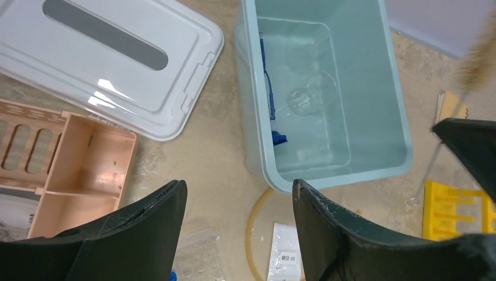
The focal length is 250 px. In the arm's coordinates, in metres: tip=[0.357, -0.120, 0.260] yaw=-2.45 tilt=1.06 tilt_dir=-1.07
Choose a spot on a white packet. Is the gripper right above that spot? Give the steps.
White packet: pixel (285, 266)
Where the gripper would land: (193, 190)
Offset right in the image: about 0.152 m
Offset up in the image: about -0.119 m
Image right, in the arm's axes = (cos(yaw), sin(yaw)) = (cos(-2.45), sin(-2.45)) = (-0.770, -0.638)
Image up, in the arm's axes = (-sin(yaw), cos(yaw)) = (0.638, -0.770)
Move = offset right * image right + offset up * image up = 0.152 * (-0.770, -0.638) + (-0.119) * (0.638, -0.770) = (-0.193, -0.005) m
Target = tip + move = (0.357, -0.120) + (-0.193, -0.005) = (0.164, -0.125) m
Distance to move = sqrt((-0.193)^2 + (-0.005)^2) = 0.193 m
Lined up (within 0.02 m)? 0.193 >= 0.02, so no
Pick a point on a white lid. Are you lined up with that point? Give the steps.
White lid: pixel (119, 55)
Where the gripper would land: (193, 190)
Offset right in the image: about -0.113 m
Offset up in the image: about 0.186 m
Image right, in the arm's axes = (cos(yaw), sin(yaw)) = (cos(-2.45), sin(-2.45)) = (-0.770, -0.638)
Image up, in the arm's axes = (-sin(yaw), cos(yaw)) = (0.638, -0.770)
Move = offset right * image right + offset up * image up = -0.113 * (-0.770, -0.638) + 0.186 * (0.638, -0.770) = (0.206, -0.071) m
Target = tip + move = (0.357, -0.120) + (0.206, -0.071) = (0.563, -0.191) m
Distance to move = sqrt(0.206^2 + (-0.071)^2) = 0.218 m
Lined up (within 0.02 m)? 0.218 >= 0.02, so no
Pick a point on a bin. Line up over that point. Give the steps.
Bin: pixel (327, 46)
Where the gripper would land: (193, 190)
Offset right in the image: about 0.222 m
Offset up in the image: about 0.256 m
Image right, in the arm's axes = (cos(yaw), sin(yaw)) = (cos(-2.45), sin(-2.45)) = (-0.770, -0.638)
Image up, in the arm's axes = (-sin(yaw), cos(yaw)) = (0.638, -0.770)
Move = offset right * image right + offset up * image up = 0.222 * (-0.770, -0.638) + 0.256 * (0.638, -0.770) = (-0.008, -0.339) m
Target = tip + move = (0.357, -0.120) + (-0.008, -0.339) = (0.349, -0.459) m
Distance to move = sqrt((-0.008)^2 + (-0.339)^2) = 0.339 m
Lined up before the move (within 0.02 m)? 0.339 >= 0.02, so no
